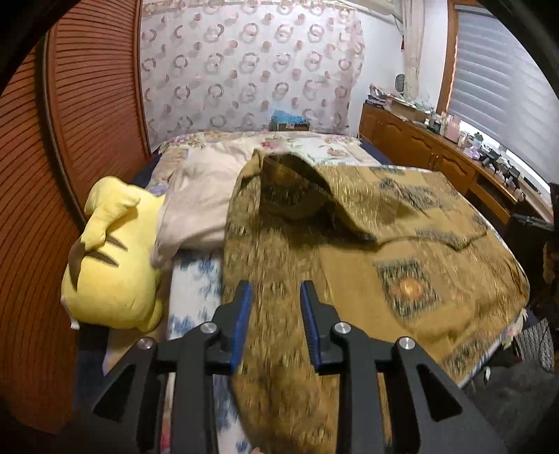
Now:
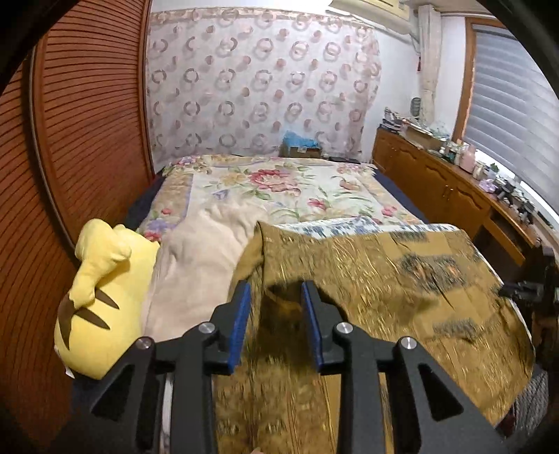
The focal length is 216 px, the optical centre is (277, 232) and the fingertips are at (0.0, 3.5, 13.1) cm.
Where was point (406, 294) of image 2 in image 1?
[383, 195]
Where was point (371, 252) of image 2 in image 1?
[352, 176]
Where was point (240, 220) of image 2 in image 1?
[240, 150]
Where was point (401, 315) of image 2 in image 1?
[382, 213]
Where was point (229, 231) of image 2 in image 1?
[231, 158]
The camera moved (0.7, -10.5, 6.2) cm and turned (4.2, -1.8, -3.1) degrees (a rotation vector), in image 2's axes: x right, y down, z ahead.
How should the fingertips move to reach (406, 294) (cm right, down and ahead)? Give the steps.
Same point in image 1: (383, 195)
Lens distortion: too large to triangulate
Depth ≈ 23.3 cm
Right of the camera ≈ 16.6 cm
Down from the camera ≈ 8.1 cm
Offset = (right, down, depth) - fingertips = (16.6, 8.1, 23.3) - (0.0, 3.5, 13.1) = (16.6, 4.6, 10.2) cm
Would closing now pinch that exact spot? no
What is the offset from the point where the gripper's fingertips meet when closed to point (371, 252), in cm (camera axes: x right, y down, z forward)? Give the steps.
Same point in image 1: (352, 176)
Lens distortion: too large to triangulate
Depth ≈ 32.7 cm
Right of the camera ≈ 15.3 cm
Down from the camera ≈ 3.4 cm
Offset = (right, down, depth) - fingertips = (15.3, 3.4, 32.7) - (0.0, 3.5, 13.1) = (15.3, -0.1, 19.6) cm
Would closing now pinch that exact spot? no
